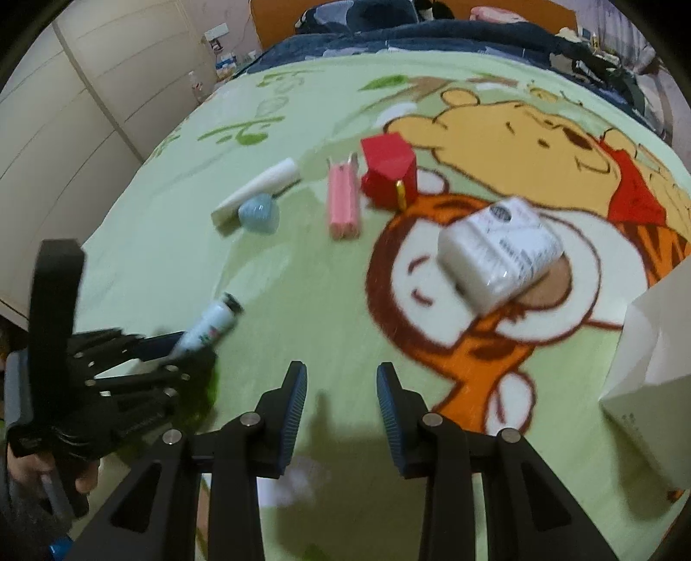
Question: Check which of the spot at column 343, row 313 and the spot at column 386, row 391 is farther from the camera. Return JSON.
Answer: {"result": "spot at column 343, row 313"}

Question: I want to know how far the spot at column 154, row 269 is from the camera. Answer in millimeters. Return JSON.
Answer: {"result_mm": 255}

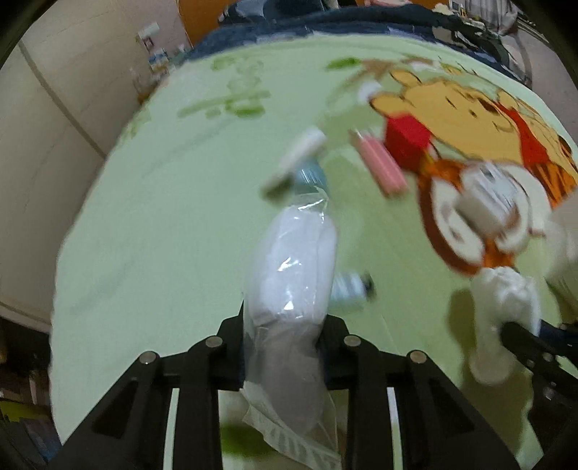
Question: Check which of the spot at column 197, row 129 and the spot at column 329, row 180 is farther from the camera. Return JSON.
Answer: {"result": "spot at column 197, row 129"}

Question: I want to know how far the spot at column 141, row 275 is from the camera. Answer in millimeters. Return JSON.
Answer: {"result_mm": 221}

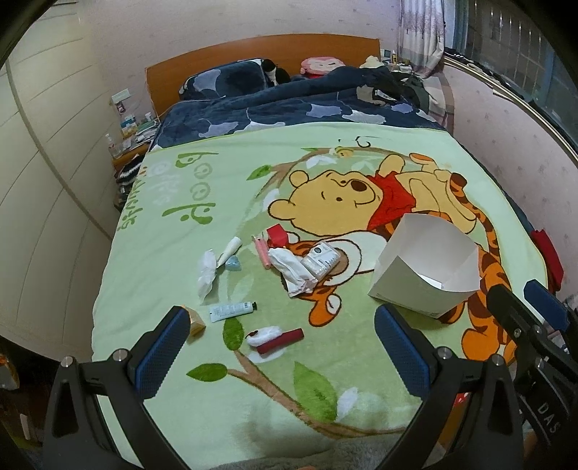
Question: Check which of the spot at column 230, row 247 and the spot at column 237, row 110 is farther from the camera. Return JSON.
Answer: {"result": "spot at column 237, row 110"}

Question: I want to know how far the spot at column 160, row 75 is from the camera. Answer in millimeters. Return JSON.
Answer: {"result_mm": 1194}

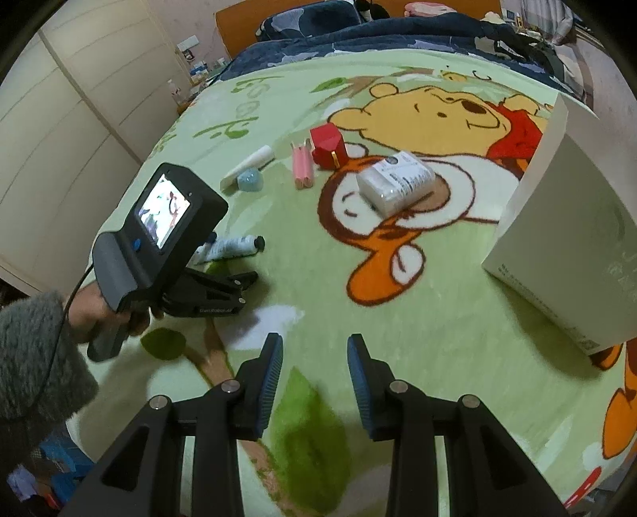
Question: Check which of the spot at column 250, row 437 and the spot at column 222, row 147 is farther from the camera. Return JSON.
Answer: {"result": "spot at column 222, row 147"}

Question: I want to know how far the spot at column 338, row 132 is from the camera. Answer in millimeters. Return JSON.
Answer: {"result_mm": 299}

